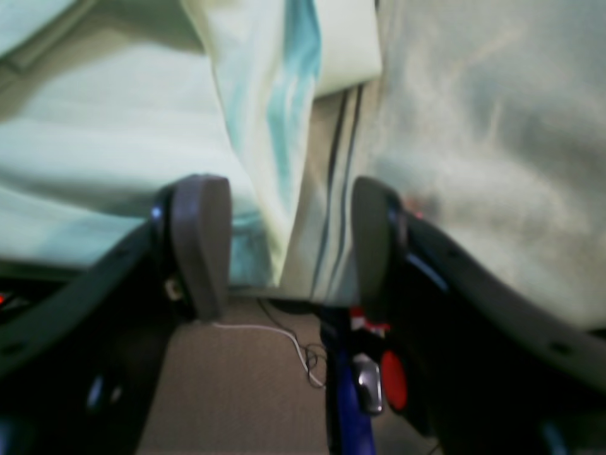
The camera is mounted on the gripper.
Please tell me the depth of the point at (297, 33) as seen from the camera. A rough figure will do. Looks like 17 cm.
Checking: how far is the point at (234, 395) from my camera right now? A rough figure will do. The point at (234, 395) sits about 84 cm away.
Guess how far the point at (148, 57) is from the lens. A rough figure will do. The point at (148, 57) sits about 15 cm away.
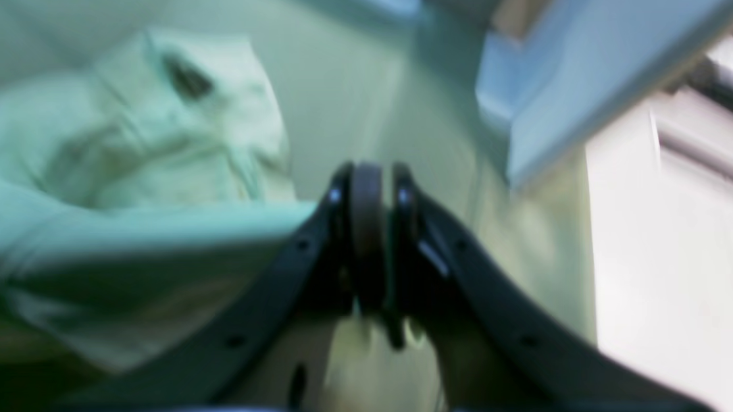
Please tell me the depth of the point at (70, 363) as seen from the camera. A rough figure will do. Looks like 22 cm.
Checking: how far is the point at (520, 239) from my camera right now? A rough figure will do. The point at (520, 239) sits about 39 cm away.
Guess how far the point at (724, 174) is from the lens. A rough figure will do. The point at (724, 174) sits about 60 cm away.
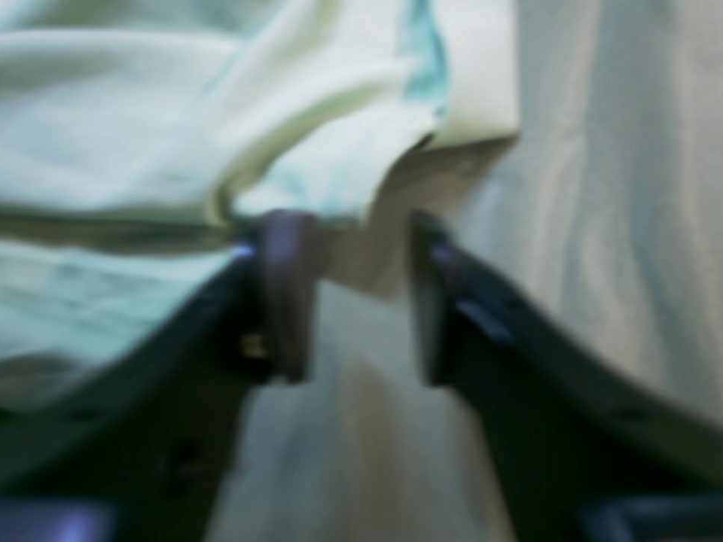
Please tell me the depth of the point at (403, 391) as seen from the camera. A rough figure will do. Looks like 15 cm.
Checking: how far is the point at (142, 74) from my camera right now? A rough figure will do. The point at (142, 74) sits about 15 cm away.
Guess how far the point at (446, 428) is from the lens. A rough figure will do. The point at (446, 428) sits about 15 cm away.
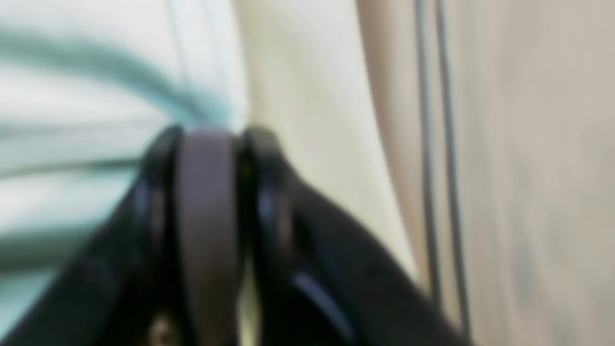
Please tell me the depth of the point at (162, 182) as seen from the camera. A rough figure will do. Looks like 10 cm.
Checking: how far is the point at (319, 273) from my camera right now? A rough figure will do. The point at (319, 273) sits about 9 cm away.
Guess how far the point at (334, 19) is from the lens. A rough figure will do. The point at (334, 19) sits about 17 cm away.
